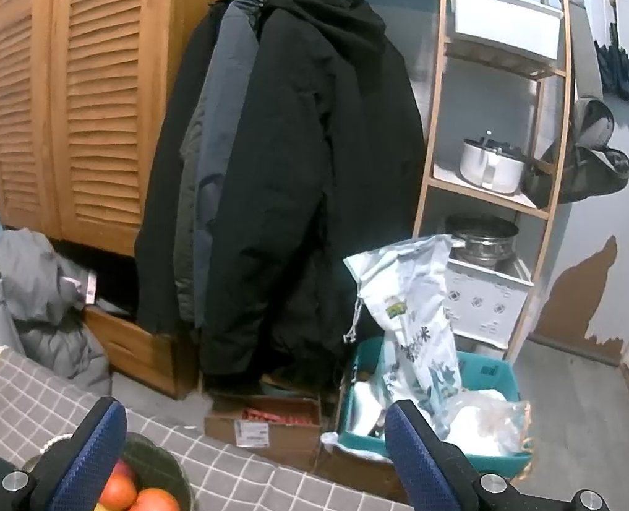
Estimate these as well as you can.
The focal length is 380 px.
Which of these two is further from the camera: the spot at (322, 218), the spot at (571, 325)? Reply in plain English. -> Checking the spot at (322, 218) against the spot at (571, 325), the farther from the camera turns out to be the spot at (571, 325).
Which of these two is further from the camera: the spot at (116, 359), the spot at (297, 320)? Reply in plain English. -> Checking the spot at (116, 359) against the spot at (297, 320), the farther from the camera turns out to be the spot at (116, 359).
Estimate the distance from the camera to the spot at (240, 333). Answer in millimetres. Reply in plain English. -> The depth of the spot at (240, 333) is 670 millimeters.
